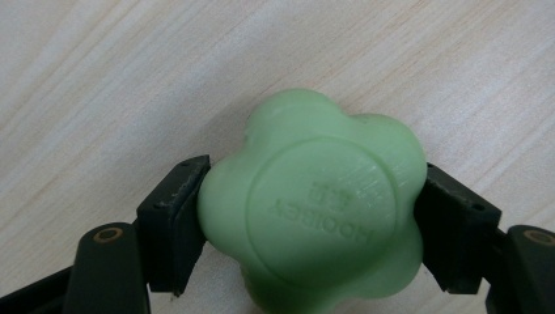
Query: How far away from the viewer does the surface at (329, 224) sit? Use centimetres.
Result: 7.0 cm
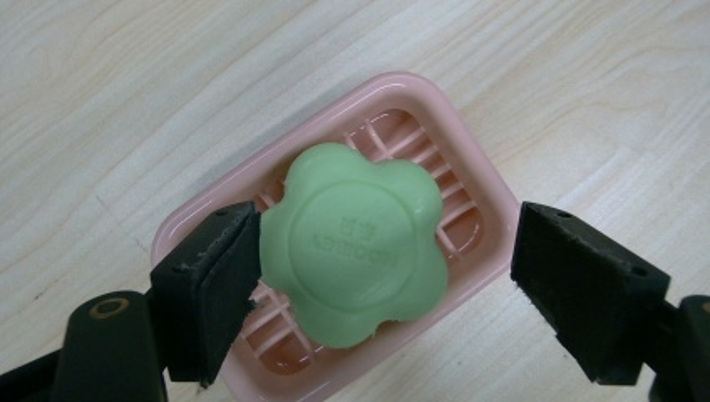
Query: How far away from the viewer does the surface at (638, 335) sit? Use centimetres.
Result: 6.6 cm
